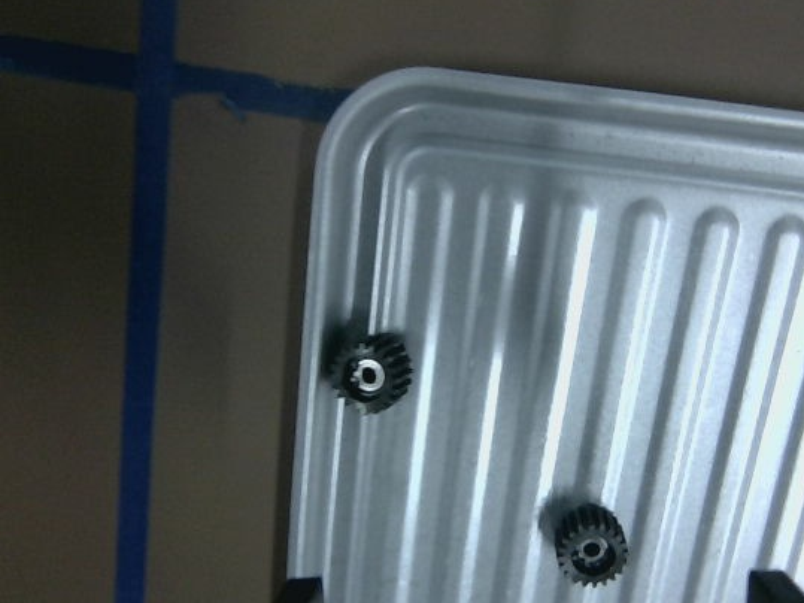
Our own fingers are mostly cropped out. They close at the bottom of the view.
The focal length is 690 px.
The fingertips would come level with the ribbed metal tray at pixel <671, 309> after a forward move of 47mm.
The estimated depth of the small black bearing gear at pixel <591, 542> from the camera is 212mm.
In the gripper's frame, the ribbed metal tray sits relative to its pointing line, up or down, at 62mm up.
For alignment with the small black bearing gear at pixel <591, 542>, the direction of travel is right.
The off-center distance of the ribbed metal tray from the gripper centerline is 43mm right.
